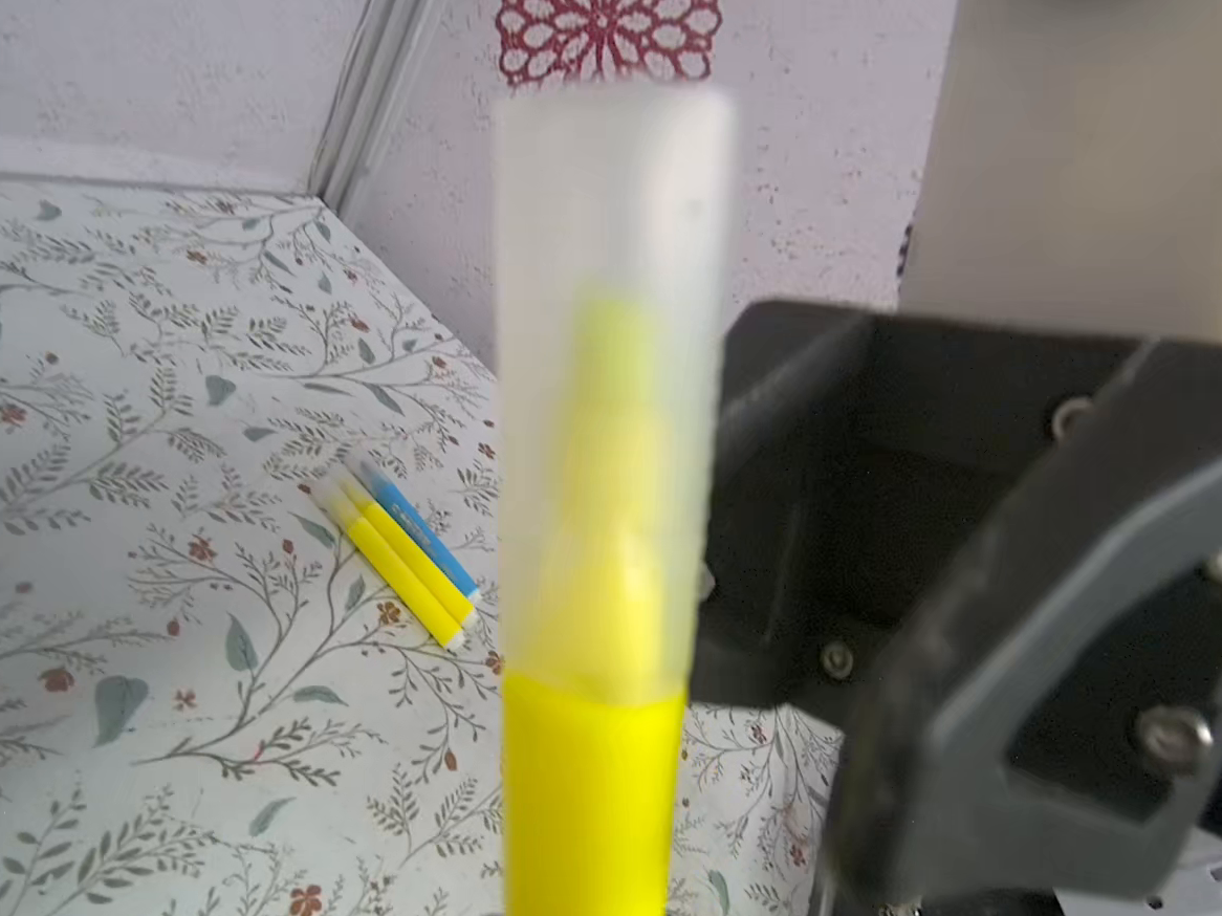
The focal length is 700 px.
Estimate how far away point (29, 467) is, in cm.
34.1
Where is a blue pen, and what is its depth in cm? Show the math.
Pixel: (364, 470)
Endpoints: (355, 457), (473, 597)
Span in pixels = √((473 − 355)² + (597 − 457)²) = 183 px
Real span ≈ 12.5 cm
Depth = focal length × real span ÷ span in pixels = 700 × 12.5 ÷ 183 = 47.8 cm
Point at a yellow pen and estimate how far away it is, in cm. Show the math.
Pixel: (371, 544)
Endpoints: (317, 485), (457, 641)
Span in pixels = √((457 − 317)² + (641 − 485)²) = 210 px
Real span ≈ 12.9 cm
Depth = focal length × real span ÷ span in pixels = 700 × 12.9 ÷ 210 = 43.0 cm
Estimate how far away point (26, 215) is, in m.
0.44
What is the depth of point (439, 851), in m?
0.34
